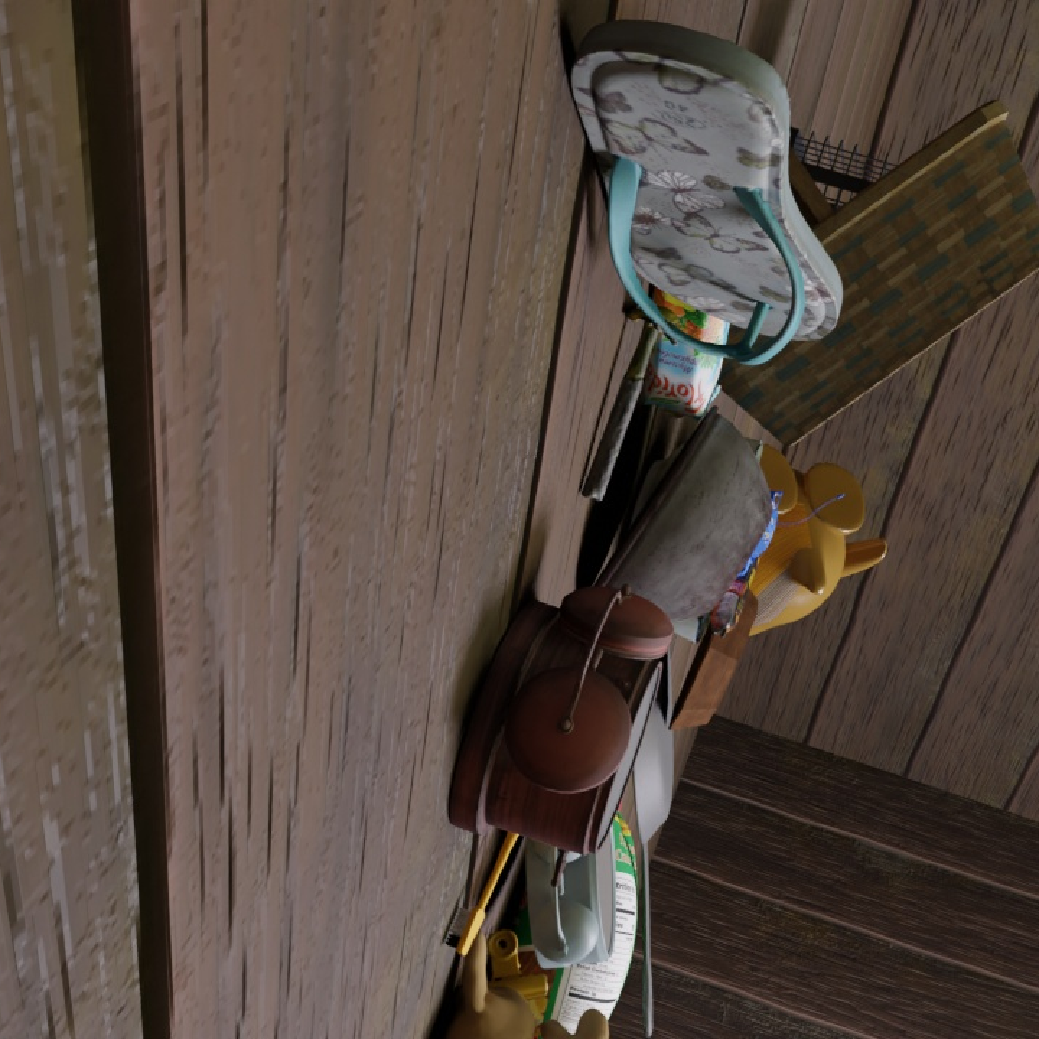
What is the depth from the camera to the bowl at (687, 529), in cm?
95.2
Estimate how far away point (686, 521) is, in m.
0.78
